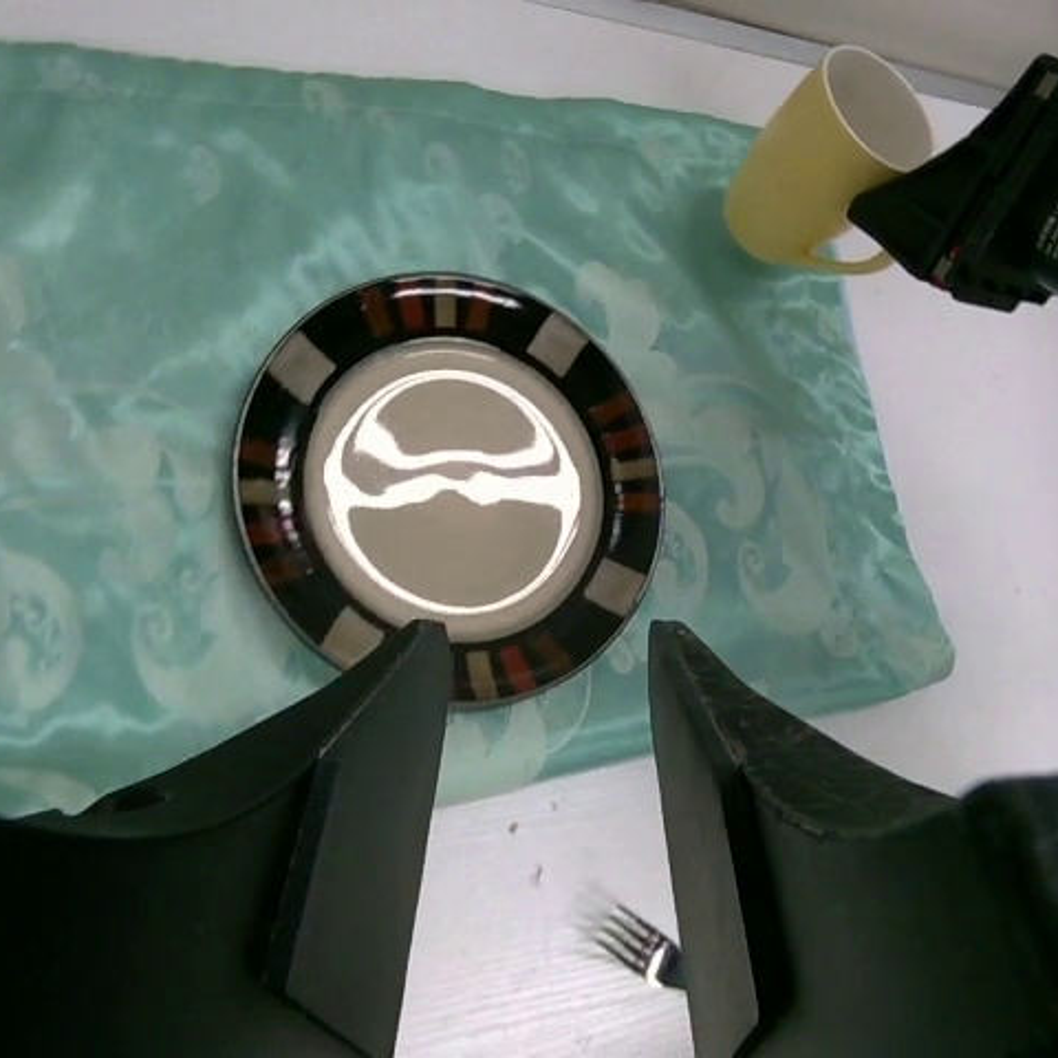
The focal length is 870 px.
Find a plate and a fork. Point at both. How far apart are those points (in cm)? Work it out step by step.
Plate: pixel (446, 461), depth ≈ 45.1 cm
Fork: pixel (627, 937), depth ≈ 45.5 cm
Gap in the image plane ≈ 26.9 cm
Depth gap = 45.5 − 45.1 = 0.4 cm
Total distance = √(gap in the image plane² + depth gap²) = √(26.9² + 0.4²) = 26.9 cm
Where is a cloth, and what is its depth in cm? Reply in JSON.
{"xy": [102, 230], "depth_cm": 40.2}
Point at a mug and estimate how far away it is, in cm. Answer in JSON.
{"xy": [814, 175], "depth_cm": 45.4}
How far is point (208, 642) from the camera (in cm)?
39.4
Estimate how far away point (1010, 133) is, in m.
0.364
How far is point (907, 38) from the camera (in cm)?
65.4
